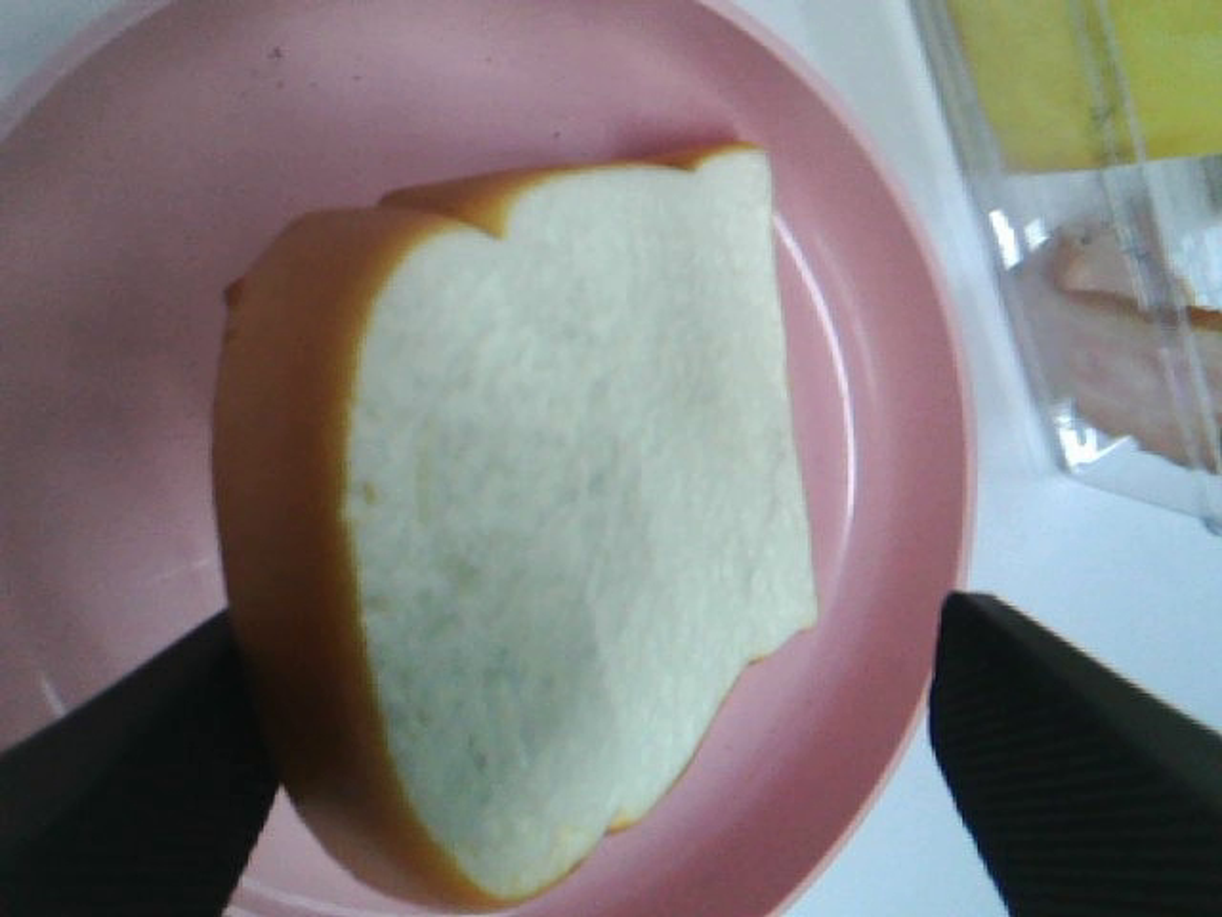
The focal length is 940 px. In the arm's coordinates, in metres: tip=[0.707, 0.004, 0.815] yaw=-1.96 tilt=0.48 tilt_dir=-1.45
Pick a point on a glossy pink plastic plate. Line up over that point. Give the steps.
Glossy pink plastic plate: pixel (197, 123)
Going straight down, the gripper lands at: (440, 523)
Gap right in the image ≈ -0.042 m
Gap up in the image ≈ 0.074 m
Image right, in the arm's axes = (cos(yaw), sin(yaw)) = (cos(-1.96), sin(-1.96)) = (-0.379, -0.925)
Image up, in the arm's axes = (-sin(yaw), cos(yaw)) = (0.925, -0.379)
Move = gap right · image right + gap up · image up = -0.042 · (-0.379, -0.925) + 0.074 · (0.925, -0.379) = (0.084, 0.011) m
New position = tip + move = (0.707, 0.004) + (0.084, 0.011) = (0.791, 0.015) m
Length of the move = √(0.084² + 0.011²) = 0.085 m
Lined up before the move (within 0.02 m)? 0.085 ≥ 0.02, so no
